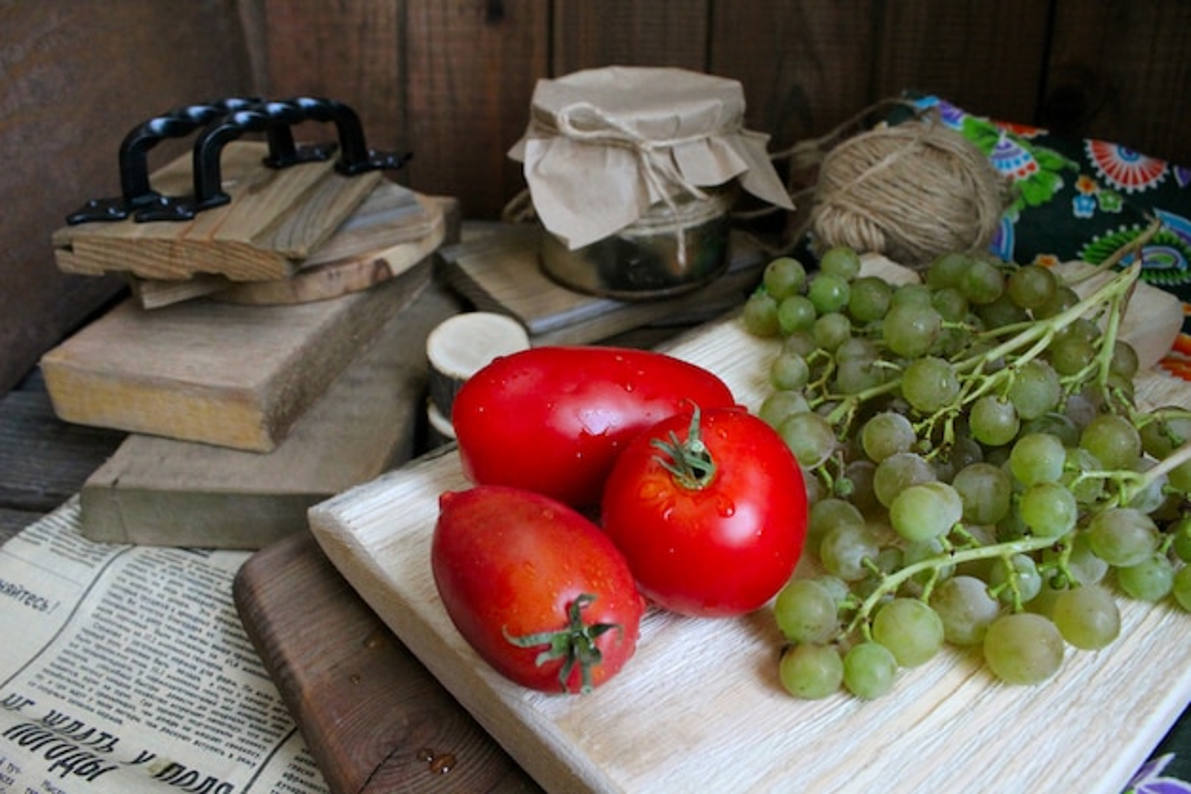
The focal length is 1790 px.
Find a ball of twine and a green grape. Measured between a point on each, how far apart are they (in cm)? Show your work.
Ball of twine: at (908, 195), depth: about 67.0 cm
Green grape: at (1024, 648), depth: about 46.9 cm
Difference across the image: about 14.2 cm
Depth difference = 67.0 - 46.9 = 20.1 cm
Straight-line distance = sqrt(difference across the image^2 + depth difference^2) = sqrt(14.2^2 + 20.1^2) = 24.6 cm
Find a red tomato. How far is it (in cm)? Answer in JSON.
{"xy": [569, 414], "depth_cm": 50.1}
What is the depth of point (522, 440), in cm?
50.2
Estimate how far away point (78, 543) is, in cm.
61.3
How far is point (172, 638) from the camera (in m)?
0.574
